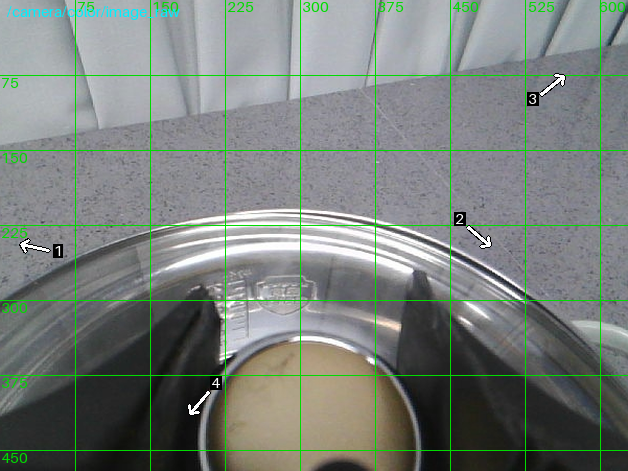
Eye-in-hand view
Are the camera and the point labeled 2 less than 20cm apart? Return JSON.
{"estimate": false}
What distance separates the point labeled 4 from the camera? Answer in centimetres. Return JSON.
{"estimate_cm": 10}
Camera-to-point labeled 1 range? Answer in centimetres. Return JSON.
{"estimate_cm": 38}
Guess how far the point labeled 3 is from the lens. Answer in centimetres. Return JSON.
{"estimate_cm": 61}
